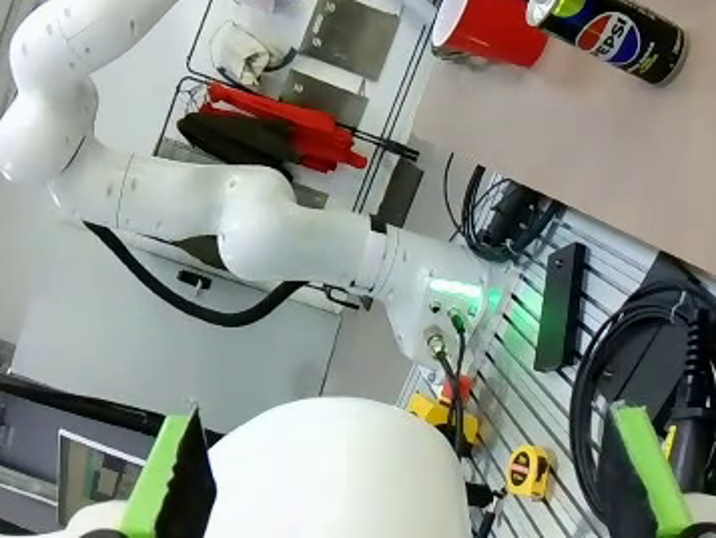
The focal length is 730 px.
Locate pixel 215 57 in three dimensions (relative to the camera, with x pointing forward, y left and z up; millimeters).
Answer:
(4567, 944, 1377)

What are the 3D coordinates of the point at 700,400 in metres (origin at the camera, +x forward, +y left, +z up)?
(0.537, -0.276, -0.110)

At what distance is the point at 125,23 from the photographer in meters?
0.79

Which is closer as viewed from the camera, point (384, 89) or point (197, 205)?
point (197, 205)

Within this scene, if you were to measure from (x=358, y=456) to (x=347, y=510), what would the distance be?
0.02 meters

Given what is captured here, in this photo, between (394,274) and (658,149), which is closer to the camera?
(658,149)

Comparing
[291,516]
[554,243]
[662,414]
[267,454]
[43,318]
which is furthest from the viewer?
[43,318]

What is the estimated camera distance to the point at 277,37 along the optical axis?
15.062 feet

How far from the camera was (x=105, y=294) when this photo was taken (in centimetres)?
474.2

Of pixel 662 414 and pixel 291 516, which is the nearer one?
pixel 291 516

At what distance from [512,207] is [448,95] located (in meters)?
0.21

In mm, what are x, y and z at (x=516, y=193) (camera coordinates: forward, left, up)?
(986, -219, 103)

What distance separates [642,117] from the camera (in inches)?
20.97

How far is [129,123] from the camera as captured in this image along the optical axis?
4.57 m

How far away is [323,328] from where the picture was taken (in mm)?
5012

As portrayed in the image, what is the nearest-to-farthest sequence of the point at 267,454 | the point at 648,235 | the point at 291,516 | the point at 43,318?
the point at 291,516 < the point at 267,454 < the point at 648,235 < the point at 43,318

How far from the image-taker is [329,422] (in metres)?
0.28

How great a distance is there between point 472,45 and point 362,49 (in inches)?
162.10

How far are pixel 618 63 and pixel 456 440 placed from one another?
1.872 feet

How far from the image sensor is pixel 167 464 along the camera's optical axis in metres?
0.12

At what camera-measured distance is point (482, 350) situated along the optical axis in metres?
1.00

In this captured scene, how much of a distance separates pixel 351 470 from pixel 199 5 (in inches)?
183.04

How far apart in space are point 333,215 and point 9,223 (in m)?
4.19
